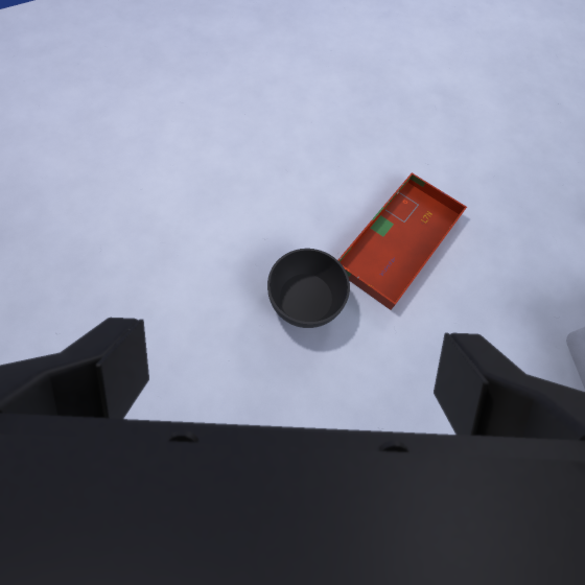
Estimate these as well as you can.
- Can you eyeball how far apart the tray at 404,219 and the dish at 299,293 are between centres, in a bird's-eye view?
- 127 mm
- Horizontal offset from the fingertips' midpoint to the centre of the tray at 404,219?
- 235 mm
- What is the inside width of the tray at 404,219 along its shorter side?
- 70 mm
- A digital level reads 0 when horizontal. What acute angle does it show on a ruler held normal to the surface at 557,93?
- 90°
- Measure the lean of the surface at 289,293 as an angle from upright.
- 90°
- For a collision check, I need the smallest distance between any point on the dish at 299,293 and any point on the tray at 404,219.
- 8 mm
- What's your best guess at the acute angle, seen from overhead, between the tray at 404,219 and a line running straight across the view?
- 52°
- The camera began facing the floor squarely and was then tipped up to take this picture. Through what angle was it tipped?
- 23°
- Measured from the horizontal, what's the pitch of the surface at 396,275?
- 0°
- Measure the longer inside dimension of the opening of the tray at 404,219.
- 148 mm
